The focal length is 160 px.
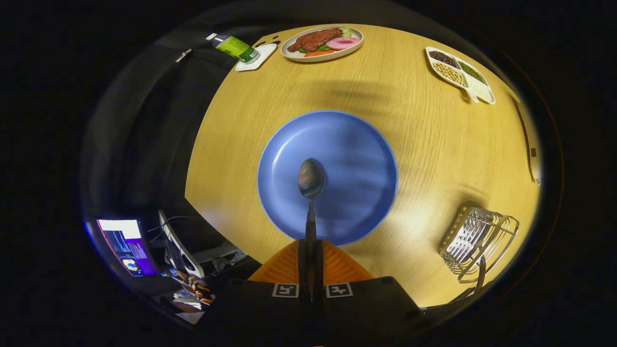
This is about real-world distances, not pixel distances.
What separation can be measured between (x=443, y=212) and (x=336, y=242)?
6.40 inches

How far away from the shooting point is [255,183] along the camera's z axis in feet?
0.95

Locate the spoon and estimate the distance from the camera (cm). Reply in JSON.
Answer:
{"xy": [311, 178], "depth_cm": 20.9}

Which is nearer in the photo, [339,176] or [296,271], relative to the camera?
[296,271]

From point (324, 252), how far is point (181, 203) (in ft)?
3.15

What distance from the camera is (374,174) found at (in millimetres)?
196

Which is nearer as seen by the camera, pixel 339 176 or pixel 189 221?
pixel 339 176

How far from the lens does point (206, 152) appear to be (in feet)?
1.25

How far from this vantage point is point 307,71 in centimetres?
26.1

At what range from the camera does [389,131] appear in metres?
0.20

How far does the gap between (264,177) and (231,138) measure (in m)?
0.17

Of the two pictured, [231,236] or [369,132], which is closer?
[369,132]

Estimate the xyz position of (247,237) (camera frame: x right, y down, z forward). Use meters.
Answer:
(-0.133, 0.155, 0.297)

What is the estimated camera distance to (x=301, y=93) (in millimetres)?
261

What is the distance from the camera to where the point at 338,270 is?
83 millimetres

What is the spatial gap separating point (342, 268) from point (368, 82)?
0.29 meters

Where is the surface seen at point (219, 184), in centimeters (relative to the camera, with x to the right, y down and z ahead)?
(-21.6, 2.9, 34.3)

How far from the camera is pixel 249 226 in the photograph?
29.5 cm

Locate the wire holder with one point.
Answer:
(475, 244)

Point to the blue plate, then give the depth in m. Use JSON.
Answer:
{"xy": [357, 144], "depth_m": 0.206}
